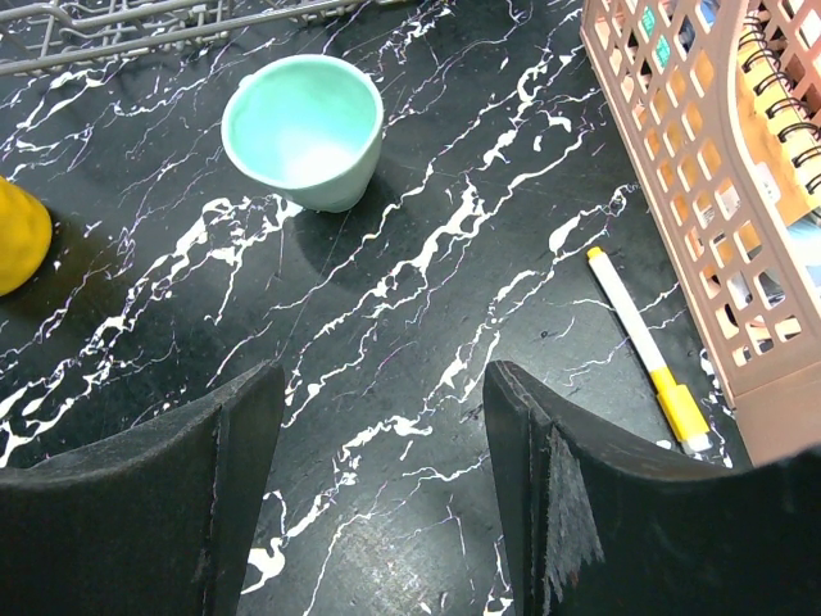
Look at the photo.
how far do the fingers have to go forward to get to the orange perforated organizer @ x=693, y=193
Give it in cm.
10.8 centimeters forward.
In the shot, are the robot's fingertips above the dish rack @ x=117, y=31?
No.
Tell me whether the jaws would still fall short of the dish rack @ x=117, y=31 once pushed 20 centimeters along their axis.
Yes
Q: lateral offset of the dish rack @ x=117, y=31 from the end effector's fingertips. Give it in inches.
I'd say 8.8 inches to the left.
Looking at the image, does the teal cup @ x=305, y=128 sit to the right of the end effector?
No
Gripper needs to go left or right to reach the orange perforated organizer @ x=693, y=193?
Right, as far as I can tell.
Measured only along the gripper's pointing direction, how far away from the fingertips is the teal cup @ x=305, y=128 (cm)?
21.1 centimeters.
